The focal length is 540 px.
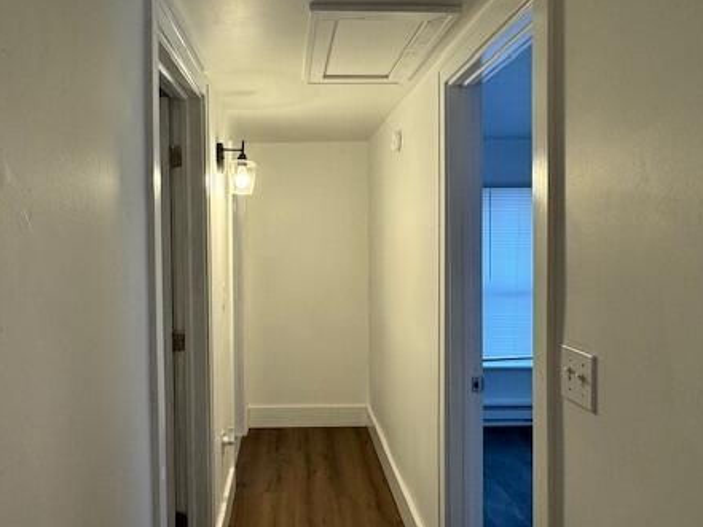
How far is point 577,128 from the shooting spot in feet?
3.85

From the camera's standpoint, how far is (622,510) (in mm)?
1046

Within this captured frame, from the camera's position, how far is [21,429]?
0.74 m

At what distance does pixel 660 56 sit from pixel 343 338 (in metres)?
3.63

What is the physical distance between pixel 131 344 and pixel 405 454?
2077 mm

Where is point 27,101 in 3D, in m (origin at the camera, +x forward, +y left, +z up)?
(0.75, 0.48, 0.24)

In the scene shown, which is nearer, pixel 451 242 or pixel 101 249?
pixel 101 249

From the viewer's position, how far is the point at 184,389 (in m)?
2.20

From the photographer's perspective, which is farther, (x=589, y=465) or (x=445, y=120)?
(x=445, y=120)

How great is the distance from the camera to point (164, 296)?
2134 millimetres

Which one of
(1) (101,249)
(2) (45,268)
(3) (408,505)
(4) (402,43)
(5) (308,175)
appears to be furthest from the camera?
(5) (308,175)

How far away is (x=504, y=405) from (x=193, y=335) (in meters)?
3.04

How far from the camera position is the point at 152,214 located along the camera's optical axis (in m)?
1.42

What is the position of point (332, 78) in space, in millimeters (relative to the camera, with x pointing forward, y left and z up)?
(2409, 93, 837)

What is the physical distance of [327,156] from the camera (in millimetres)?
4281

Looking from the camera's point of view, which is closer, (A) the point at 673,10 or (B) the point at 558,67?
(A) the point at 673,10

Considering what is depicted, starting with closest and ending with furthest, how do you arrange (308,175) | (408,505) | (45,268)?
(45,268), (408,505), (308,175)

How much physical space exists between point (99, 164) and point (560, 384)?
110 cm

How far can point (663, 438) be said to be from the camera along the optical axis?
94 cm

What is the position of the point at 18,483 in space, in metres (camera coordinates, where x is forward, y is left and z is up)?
(0.73, 0.47, -0.31)

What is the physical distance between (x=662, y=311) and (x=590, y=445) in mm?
359

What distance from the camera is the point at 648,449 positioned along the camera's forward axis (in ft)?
3.20

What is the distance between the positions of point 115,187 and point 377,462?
309cm
